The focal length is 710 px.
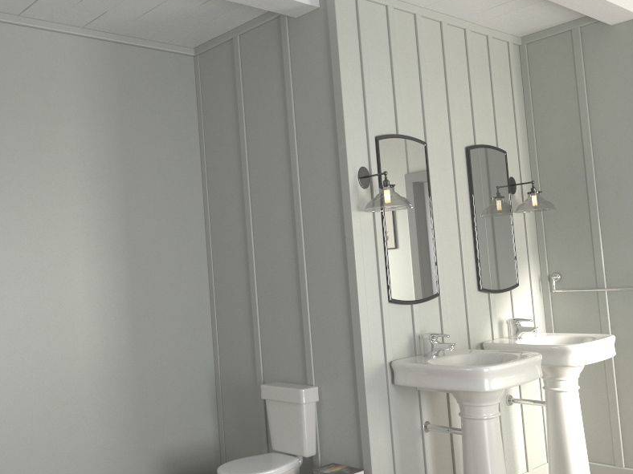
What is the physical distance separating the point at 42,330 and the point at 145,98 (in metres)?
1.45

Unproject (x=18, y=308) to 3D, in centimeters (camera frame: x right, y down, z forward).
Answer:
(-148, 36, 340)

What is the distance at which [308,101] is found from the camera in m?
3.64

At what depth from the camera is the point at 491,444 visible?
3.40 m

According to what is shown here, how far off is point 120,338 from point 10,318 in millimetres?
626

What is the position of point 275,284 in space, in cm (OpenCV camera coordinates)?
(-23, 26, 385)

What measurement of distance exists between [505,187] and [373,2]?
1443mm

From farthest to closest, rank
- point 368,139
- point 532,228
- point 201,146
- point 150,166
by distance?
point 532,228, point 201,146, point 150,166, point 368,139

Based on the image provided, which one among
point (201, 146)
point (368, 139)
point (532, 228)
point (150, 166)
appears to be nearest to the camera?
point (368, 139)

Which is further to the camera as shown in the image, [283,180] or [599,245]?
[599,245]

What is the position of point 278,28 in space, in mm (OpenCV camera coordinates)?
(-204, -1118, 3788)

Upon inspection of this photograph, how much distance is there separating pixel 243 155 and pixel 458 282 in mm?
1388

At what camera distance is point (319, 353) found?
11.9ft

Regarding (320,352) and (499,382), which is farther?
(320,352)

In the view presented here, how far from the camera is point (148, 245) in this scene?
397 centimetres

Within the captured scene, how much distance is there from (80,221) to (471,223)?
2.20 metres

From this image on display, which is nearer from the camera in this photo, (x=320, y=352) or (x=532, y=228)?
(x=320, y=352)

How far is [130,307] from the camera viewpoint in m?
3.85

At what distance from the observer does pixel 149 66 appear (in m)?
4.08

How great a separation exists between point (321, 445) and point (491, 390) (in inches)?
36.9

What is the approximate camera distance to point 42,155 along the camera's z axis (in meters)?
3.55

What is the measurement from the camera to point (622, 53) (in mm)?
4326

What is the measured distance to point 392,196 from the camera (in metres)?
3.37
